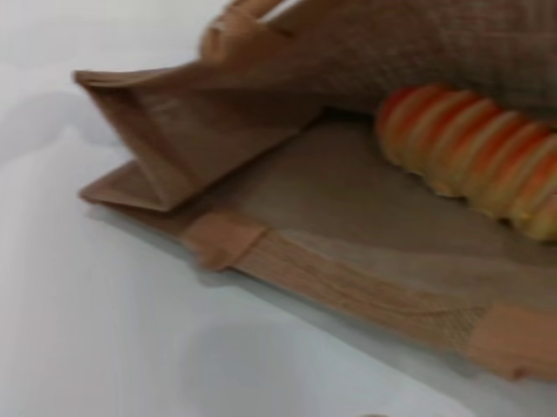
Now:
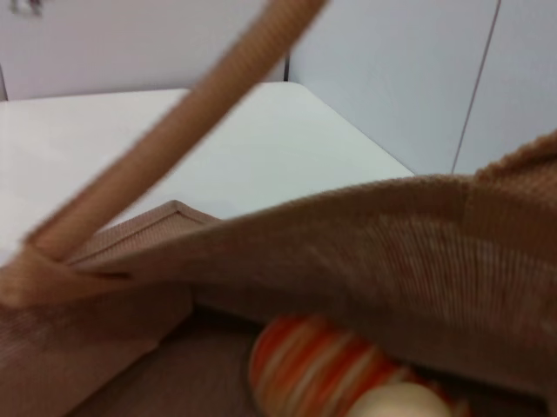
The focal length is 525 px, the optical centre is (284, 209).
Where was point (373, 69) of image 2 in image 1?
out of view
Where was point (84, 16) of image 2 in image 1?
out of view
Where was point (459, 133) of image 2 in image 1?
out of view
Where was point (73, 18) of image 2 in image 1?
out of view
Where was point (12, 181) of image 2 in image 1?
[140, 44]
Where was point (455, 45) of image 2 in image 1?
out of view
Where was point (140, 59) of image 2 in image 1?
out of view
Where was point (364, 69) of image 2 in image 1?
out of view
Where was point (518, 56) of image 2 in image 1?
out of view
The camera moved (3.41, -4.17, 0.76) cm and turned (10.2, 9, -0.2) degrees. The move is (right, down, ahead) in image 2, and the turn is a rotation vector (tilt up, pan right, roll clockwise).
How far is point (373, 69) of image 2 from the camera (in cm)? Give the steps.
In image 1: out of view, so can't triangulate
Estimated depth ≈ 62.0 cm
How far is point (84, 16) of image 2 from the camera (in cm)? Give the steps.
In image 1: out of view, so can't triangulate
Estimated depth ≈ 66.5 cm
